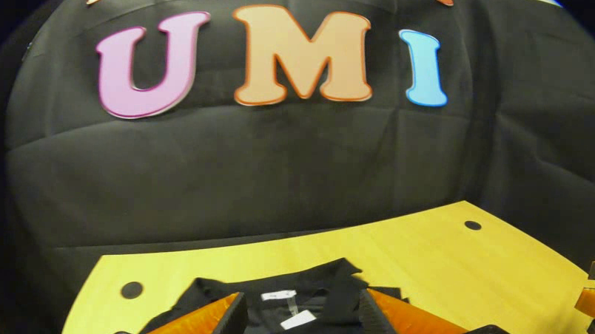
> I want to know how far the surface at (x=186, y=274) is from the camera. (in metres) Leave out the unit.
0.368
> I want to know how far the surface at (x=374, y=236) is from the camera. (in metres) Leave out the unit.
0.505
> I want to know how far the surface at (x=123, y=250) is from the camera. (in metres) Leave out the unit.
0.457
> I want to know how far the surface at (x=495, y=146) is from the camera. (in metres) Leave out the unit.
0.615
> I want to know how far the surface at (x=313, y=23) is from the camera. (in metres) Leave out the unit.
0.461
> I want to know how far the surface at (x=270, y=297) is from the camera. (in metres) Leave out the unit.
0.315
